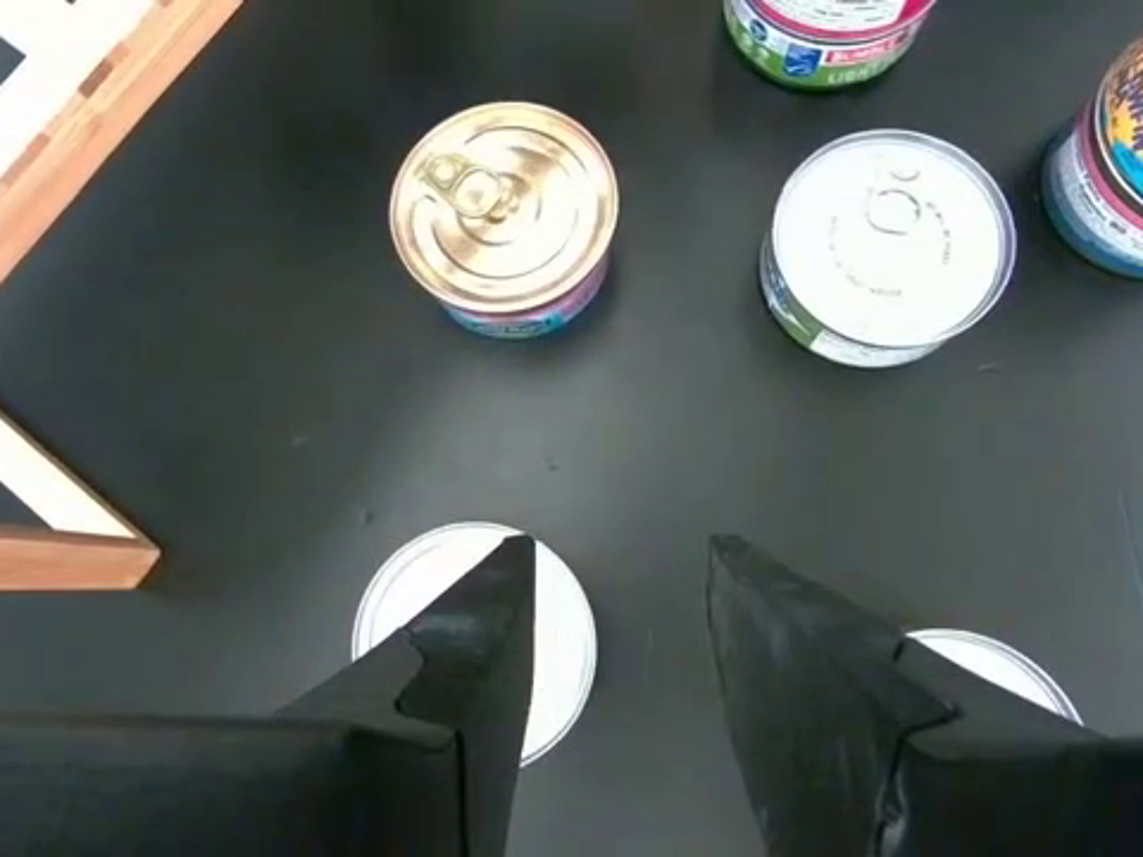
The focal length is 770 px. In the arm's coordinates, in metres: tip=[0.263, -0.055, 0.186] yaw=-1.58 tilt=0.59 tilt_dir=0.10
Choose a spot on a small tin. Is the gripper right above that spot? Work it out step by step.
Small tin: pixel (889, 241)
Going straight down, the gripper lands at: (593, 599)
Offset right in the picture ≈ 0.112 m
Offset up in the picture ≈ 0.127 m
Picture right, in the arm's axes = (cos(yaw), sin(yaw)) = (cos(-1.58), sin(-1.58)) = (-0.009, -1.000)
Picture up, in the arm's axes = (-sin(yaw), cos(yaw)) = (1.000, -0.009)
Move = offset right × picture right + offset up × picture up = 0.112 × (-0.009, -1.000) + 0.127 × (1.000, -0.009) = (0.126, -0.113) m
New position = tip + move = (0.263, -0.055) + (0.126, -0.113) = (0.389, -0.168) m
Length of the move = √(0.126² + (-0.113)²) = 0.169 m
Lined up (within 0.02 m)? 0.169 ≥ 0.02, so no
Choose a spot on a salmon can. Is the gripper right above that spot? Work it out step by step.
Salmon can: pixel (820, 44)
Going straight down, the gripper lands at: (593, 599)
Offset right in the picture ≈ 0.094 m
Offset up in the picture ≈ 0.211 m
Picture right, in the arm's axes = (cos(yaw), sin(yaw)) = (cos(-1.58), sin(-1.58)) = (-0.009, -1.000)
Picture up, in the arm's axes = (-sin(yaw), cos(yaw)) = (1.000, -0.009)
Move = offset right × picture right + offset up × picture up = 0.094 × (-0.009, -1.000) + 0.211 × (1.000, -0.009) = (0.210, -0.096) m
New position = tip + move = (0.263, -0.055) + (0.210, -0.096) = (0.473, -0.151) m
Length of the move = √(0.210² + (-0.096)²) = 0.231 m
Lined up (within 0.02 m)? 0.231 ≥ 0.02, so no
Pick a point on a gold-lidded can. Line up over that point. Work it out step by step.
Gold-lidded can: pixel (503, 201)
Going straight down, the gripper lands at: (593, 599)
Offset right in the picture ≈ -0.030 m
Offset up in the picture ≈ 0.144 m
Picture right, in the arm's axes = (cos(yaw), sin(yaw)) = (cos(-1.58), sin(-1.58)) = (-0.009, -1.000)
Picture up, in the arm's axes = (-sin(yaw), cos(yaw)) = (1.000, -0.009)
Move = offset right × picture right + offset up × picture up = -0.030 × (-0.009, -1.000) + 0.144 × (1.000, -0.009) = (0.144, 0.029) m
New position = tip + move = (0.263, -0.055) + (0.144, 0.029) = (0.407, -0.026) m
Length of the move = √(0.144² + 0.029²) = 0.147 m
Lined up already (within 0.02 m)? 0.147 ≥ 0.02, so no
